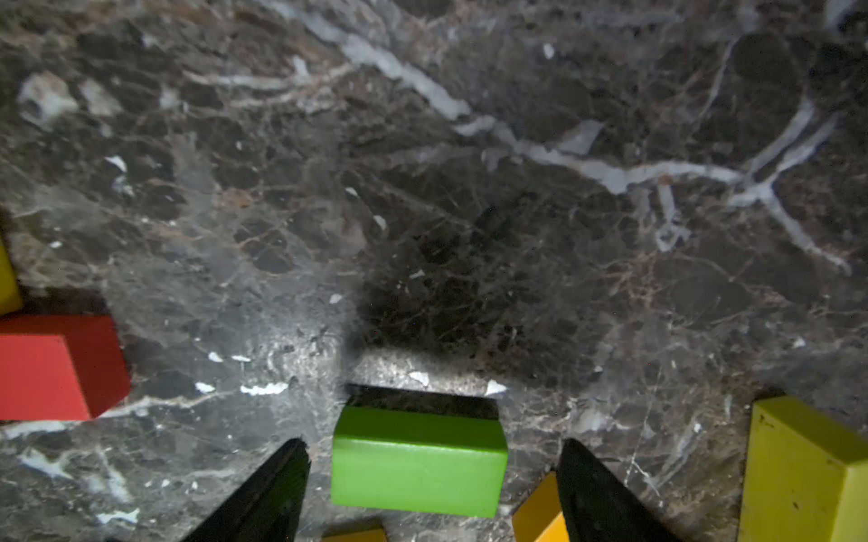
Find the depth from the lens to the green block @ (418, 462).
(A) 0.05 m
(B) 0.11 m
B
